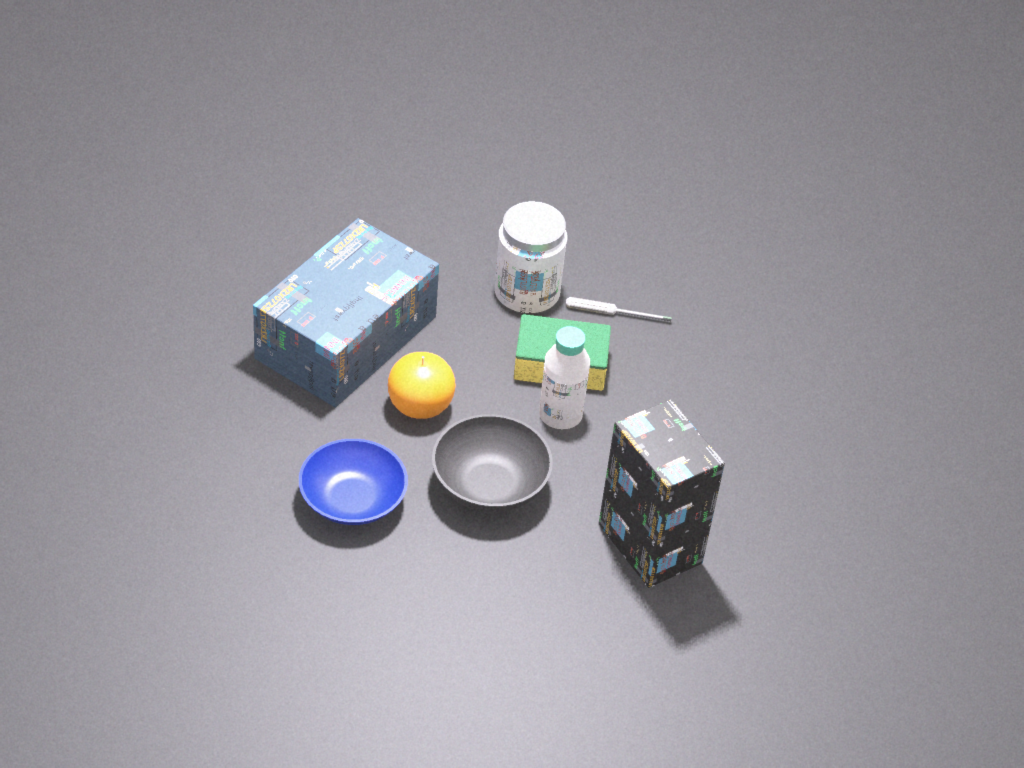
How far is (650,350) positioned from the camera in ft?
7.601

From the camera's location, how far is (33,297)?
2306 millimetres

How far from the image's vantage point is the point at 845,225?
8.135ft

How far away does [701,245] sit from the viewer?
2438 mm

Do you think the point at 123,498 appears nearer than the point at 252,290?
Yes

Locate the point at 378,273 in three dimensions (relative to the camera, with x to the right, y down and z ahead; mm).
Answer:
(-144, -119, 2250)

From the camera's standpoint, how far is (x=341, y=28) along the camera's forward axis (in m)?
2.667

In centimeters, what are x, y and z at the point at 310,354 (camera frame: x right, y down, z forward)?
(-21.2, -3.1, 219.4)

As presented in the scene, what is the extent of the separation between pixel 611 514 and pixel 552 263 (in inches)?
12.81

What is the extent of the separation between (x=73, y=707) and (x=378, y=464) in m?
0.407

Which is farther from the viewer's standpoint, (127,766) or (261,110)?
(261,110)

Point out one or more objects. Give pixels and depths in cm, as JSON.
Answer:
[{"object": "screwdriver", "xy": [606, 308], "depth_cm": 234.2}, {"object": "bowl", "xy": [353, 481], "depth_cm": 215.4}]

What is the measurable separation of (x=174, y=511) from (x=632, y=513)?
465 millimetres

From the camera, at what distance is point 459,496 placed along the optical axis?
2104 mm

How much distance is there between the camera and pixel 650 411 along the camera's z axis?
204.0cm

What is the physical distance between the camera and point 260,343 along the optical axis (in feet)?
7.350

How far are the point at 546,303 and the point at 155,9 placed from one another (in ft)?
2.339

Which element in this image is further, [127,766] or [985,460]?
[985,460]
